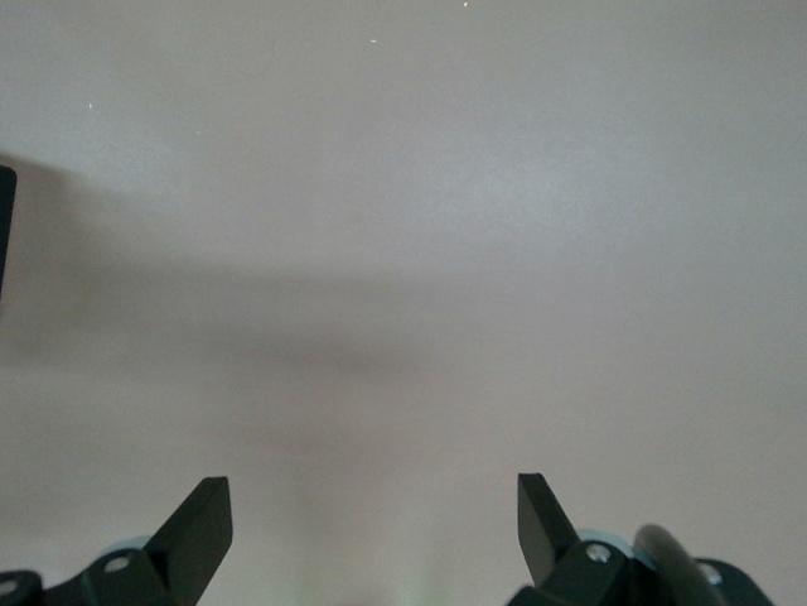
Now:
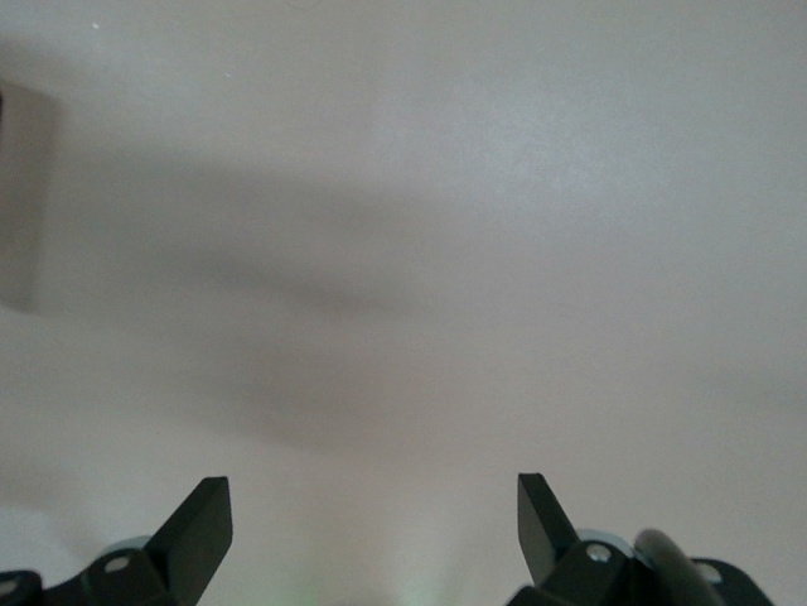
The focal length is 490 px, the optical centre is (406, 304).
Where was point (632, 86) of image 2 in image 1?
[523, 103]
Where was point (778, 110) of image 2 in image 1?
[643, 109]
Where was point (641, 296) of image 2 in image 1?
[563, 274]
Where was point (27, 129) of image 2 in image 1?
[36, 195]
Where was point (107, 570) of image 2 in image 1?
on the gripper
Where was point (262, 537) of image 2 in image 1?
[259, 542]
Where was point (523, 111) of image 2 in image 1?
[439, 133]
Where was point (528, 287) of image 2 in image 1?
[466, 278]
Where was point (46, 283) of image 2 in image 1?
[54, 324]
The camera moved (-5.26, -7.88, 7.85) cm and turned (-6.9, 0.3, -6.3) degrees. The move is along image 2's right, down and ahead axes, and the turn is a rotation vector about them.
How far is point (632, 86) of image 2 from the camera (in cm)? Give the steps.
Same point in image 1: (523, 103)
Lens distortion: small
Corrected for the turn = (523, 103) rotated by (6.9, -0.3, 6.3) degrees = (553, 46)
Disparity in x = 553 - 632 = -79 px
Pixels from centre = 553 - 406 = 147 px
Depth = (focal length * move right - pixels from centre * move ahead) / disparity = (490 * (-5.26) - 147 * 7.85) / (-79) = (-2577.4 - 1153.95) / (-79) = -3731.35 / (-79) = 47.2 cm
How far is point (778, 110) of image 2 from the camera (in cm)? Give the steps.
Same point in image 1: (643, 109)
Lens distortion: small
Corrected for the turn = (643, 109) rotated by (6.9, -0.3, 6.3) degrees = (677, 67)
Disparity in x = 677 - 778 = -101 px
Pixels from centre = 677 - 406 = 271 px
Depth = (focal length * move right - pixels from centre * move ahead) / disparity = (490 * (-5.26) - 271 * 7.85) / (-101) = (-2577.4 - 2127.35) / (-101) = -4704.75 / (-101) = 46.6 cm
